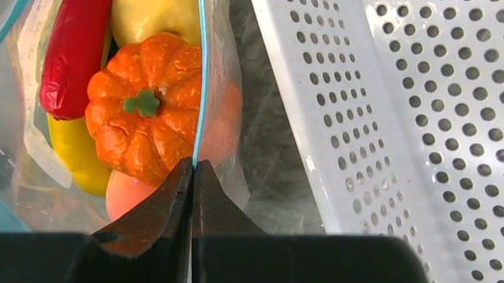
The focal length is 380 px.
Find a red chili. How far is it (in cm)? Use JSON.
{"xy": [72, 61], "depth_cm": 21.5}
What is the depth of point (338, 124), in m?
0.203
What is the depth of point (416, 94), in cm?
22.6
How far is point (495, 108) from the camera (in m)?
0.203
